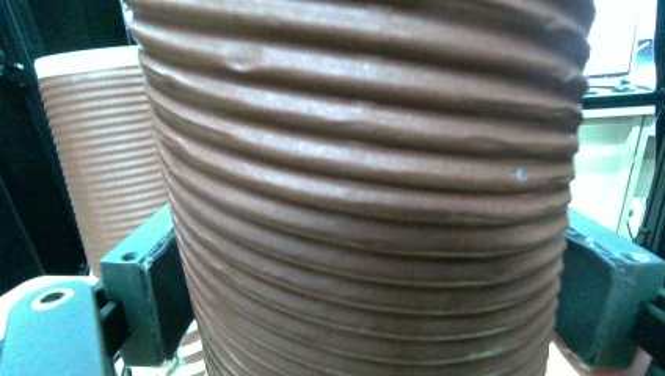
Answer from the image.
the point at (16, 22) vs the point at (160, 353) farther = the point at (16, 22)
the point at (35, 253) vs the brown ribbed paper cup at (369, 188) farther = the point at (35, 253)
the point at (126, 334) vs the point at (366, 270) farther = the point at (126, 334)
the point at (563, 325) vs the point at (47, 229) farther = the point at (47, 229)
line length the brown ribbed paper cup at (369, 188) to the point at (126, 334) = 6cm
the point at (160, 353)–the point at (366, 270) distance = 5cm
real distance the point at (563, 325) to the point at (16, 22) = 153cm
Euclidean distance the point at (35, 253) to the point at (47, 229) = 9cm
